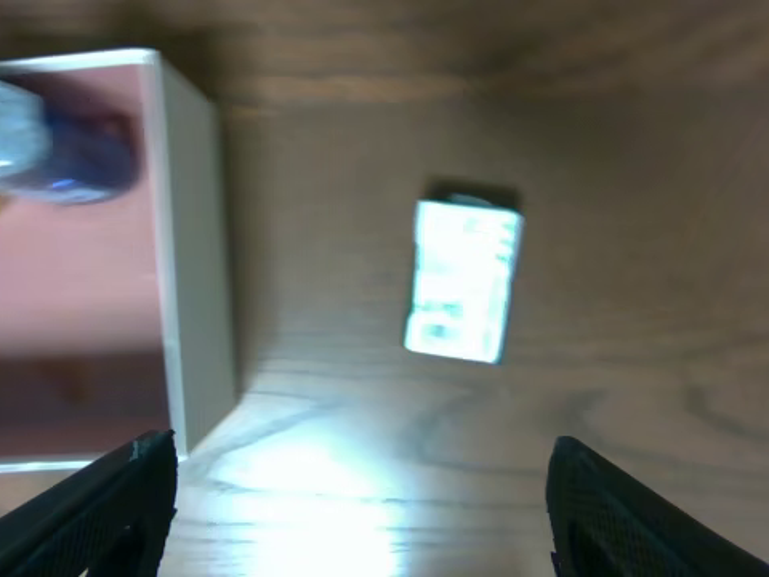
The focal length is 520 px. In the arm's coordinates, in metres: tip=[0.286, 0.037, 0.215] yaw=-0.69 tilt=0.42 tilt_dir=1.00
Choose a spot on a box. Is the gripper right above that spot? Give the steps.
Box: pixel (42, 326)
Going straight down, the gripper lands at: (377, 337)
Gap right in the image ~ -0.216 m
Gap up in the image ~ 0.006 m
Image right, in the arm's axes = (cos(yaw), sin(yaw)) = (cos(-0.69), sin(-0.69)) = (0.771, -0.637)
Image up, in the arm's axes = (-sin(yaw), cos(yaw)) = (0.637, 0.771)
Move = gap right * image right + gap up * image up = -0.216 * (0.771, -0.637) + 0.006 * (0.637, 0.771) = (-0.163, 0.142) m
Target = tip + move = (0.286, 0.037) + (-0.163, 0.142) = (0.123, 0.179) m
Distance to move = sqrt((-0.163)**2 + 0.142**2) = 0.216 m
Lined up (within 0.02 m)? 0.216 >= 0.02, so no
